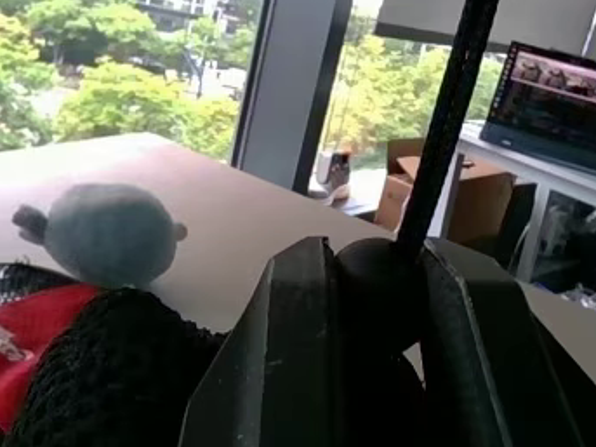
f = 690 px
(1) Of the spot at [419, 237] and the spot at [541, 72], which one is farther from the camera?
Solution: The spot at [541, 72]
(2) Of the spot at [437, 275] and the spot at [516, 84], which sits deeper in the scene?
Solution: The spot at [516, 84]
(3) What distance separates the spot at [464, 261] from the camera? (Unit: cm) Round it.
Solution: 9 centimetres
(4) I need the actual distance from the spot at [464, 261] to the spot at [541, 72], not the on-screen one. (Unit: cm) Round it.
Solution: 148 centimetres
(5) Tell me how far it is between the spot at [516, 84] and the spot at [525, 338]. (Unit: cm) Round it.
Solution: 148 centimetres
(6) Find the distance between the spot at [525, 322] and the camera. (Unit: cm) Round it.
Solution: 7 centimetres
